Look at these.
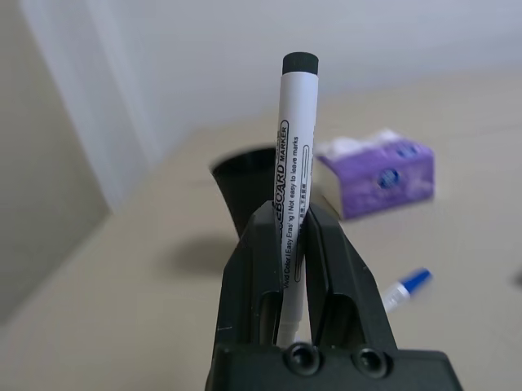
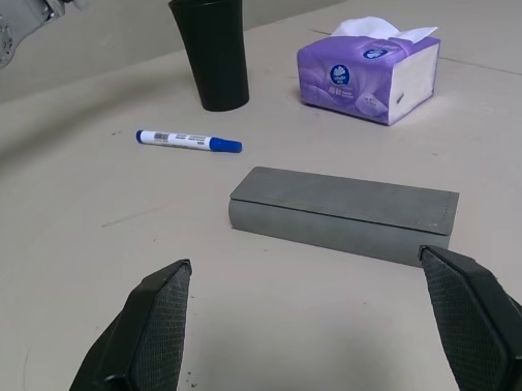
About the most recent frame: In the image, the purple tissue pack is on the right.
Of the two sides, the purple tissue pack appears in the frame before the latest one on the right.
